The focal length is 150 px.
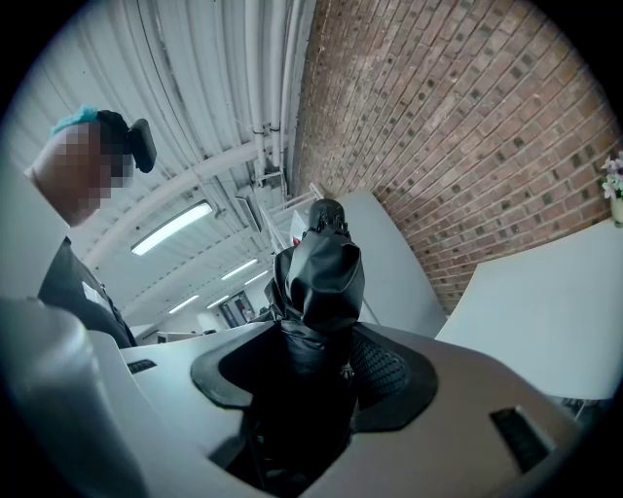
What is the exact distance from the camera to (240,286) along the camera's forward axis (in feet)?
12.560

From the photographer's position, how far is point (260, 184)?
1799 millimetres

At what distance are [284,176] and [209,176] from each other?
3.161 ft

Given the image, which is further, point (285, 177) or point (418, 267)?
point (285, 177)

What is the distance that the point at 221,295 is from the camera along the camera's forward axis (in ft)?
12.205

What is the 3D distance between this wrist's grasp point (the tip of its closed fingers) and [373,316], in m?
0.702

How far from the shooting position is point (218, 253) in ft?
10.084

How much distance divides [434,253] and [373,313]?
54.7cm

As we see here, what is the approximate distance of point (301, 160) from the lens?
1.514 m

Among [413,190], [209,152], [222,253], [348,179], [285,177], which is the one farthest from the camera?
[222,253]

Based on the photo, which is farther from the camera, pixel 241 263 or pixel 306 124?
pixel 241 263

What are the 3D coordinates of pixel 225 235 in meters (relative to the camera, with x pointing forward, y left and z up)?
(2.888, 1.873, 0.370)

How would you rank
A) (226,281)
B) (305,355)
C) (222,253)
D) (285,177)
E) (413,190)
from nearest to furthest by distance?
(305,355), (413,190), (285,177), (222,253), (226,281)

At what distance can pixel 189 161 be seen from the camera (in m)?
1.188

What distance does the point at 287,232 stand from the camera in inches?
49.94

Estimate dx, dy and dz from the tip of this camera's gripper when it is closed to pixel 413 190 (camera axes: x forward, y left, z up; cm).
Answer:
(59.1, -57.1, 40.7)

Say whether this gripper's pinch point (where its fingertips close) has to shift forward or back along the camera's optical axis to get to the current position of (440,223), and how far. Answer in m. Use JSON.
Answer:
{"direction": "forward", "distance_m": 0.539}

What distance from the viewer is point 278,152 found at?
136.5cm

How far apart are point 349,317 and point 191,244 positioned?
10.919 feet

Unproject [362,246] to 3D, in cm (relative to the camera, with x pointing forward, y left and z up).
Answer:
(76.6, -26.8, 3.5)

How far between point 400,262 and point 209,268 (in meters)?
4.049

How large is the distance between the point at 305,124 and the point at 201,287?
14.760ft

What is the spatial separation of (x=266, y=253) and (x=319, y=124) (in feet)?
11.014

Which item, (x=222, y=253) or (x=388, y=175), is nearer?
(x=388, y=175)

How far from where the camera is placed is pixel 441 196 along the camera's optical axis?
22.68 inches

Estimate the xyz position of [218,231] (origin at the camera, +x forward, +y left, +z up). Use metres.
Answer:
(2.612, 1.858, 0.437)

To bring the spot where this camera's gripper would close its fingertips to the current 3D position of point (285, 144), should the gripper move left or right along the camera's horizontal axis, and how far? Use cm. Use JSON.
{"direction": "left", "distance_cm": 29.5}
